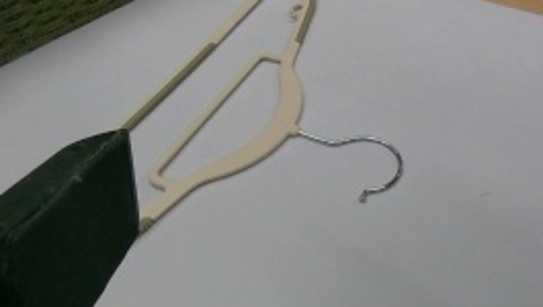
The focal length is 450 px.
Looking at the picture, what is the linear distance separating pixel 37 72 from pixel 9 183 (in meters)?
0.136

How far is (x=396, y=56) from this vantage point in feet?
1.177

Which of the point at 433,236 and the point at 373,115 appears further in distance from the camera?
the point at 373,115

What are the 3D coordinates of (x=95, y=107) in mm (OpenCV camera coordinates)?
(-139, -37, 362)

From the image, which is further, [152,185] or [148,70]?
[148,70]

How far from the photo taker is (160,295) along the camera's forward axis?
242mm

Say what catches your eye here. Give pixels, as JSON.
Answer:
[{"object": "flat hanger", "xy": [279, 97]}]

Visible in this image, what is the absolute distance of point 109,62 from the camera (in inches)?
15.96

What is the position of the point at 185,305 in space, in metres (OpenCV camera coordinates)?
(-0.043, 0.077, 0.236)

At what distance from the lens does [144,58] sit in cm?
40.4

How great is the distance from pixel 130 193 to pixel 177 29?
37.2cm

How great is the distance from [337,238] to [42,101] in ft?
0.895

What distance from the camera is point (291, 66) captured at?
1.185 feet

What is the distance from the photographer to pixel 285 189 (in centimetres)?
28.0

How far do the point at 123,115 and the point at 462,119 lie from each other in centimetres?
25.0

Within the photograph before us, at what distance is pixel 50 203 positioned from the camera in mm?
67

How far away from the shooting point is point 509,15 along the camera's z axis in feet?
1.246
